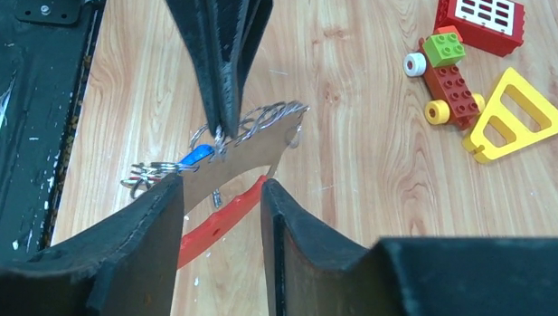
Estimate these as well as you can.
Between pixel [547, 112] and pixel [488, 251], which is further from where the shot was taken?
Pixel [547, 112]

how far away is pixel [539, 263] from the camera in this shot
Give it in cm.
About 3.6 centimetres

Taking pixel [230, 290] as the reference, how far behind it is pixel [288, 67] in depth in cm?
About 9.4 centimetres

